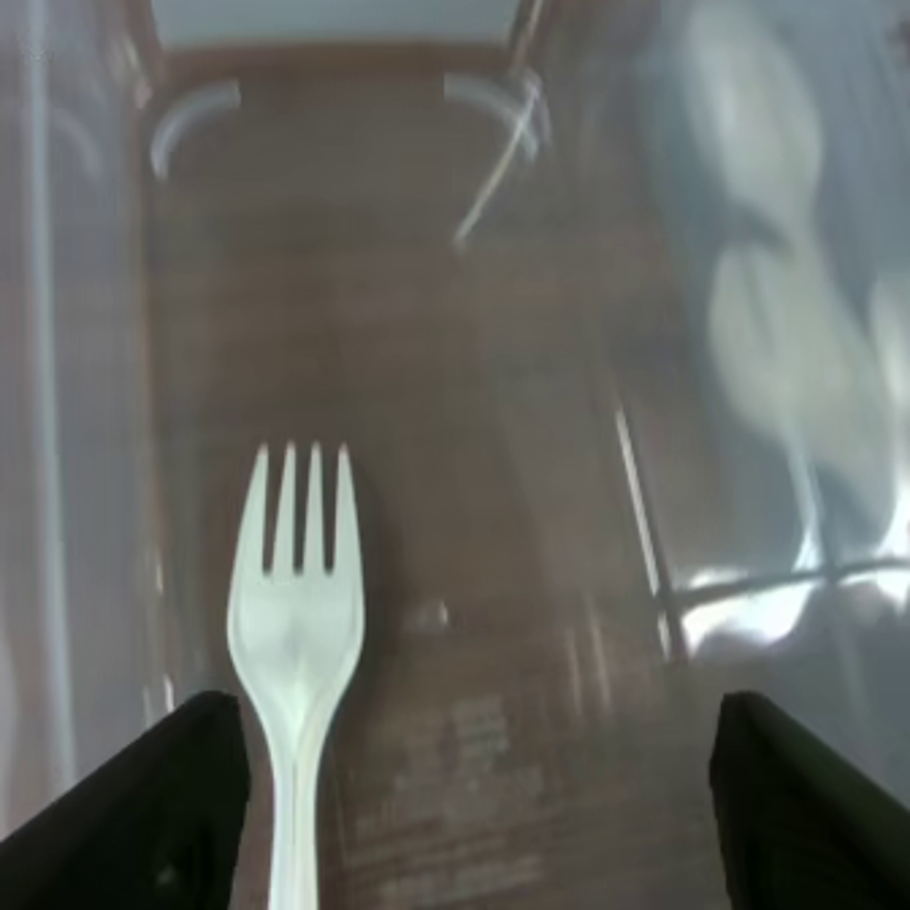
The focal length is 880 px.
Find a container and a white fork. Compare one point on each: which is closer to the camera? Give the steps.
Container: at (502, 207), depth: about 23.5 cm
White fork: at (299, 621), depth: about 19.4 cm
Comparison: 19.4 < 23.5
Closer: white fork
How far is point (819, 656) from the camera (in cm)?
21.7
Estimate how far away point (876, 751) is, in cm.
21.3
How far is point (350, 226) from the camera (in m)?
0.226
